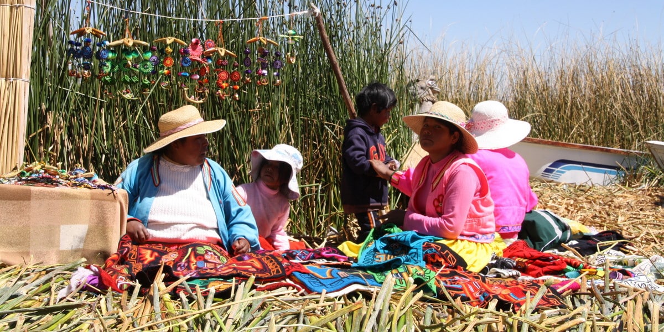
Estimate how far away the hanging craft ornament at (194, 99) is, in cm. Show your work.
Endpoints: (181, 92), (207, 97)
Real size ≈ 15.6 cm
Size in the image = sqrt((207 - 181)^2 + (97 - 92)^2) = 26 px
Focal length ≈ 620 px
Depth = focal length * real size / size in the image = 620 * 15.6 / 26 = 372.0 cm
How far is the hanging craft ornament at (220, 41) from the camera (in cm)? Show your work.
Endpoints: (221, 20), (221, 57)
Real size ≈ 21.2 cm
Size in the image = 57 - 20 = 37 px
Depth = focal length * real size / size in the image = 620 * 21.2 / 37 = 355.2 cm
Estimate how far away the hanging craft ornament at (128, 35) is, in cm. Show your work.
Endpoints: (107, 44), (149, 44)
Real size ≈ 22.4 cm
Size in the image = 149 - 107 = 42 px
Depth = focal length * real size / size in the image = 620 * 22.4 / 42 = 330.7 cm
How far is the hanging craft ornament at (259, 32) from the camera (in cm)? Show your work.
Endpoints: (246, 43), (278, 43)
Real size ≈ 19.1 cm
Size in the image = 278 - 246 = 32 px
Depth = focal length * real size / size in the image = 620 * 19.1 / 32 = 370.1 cm
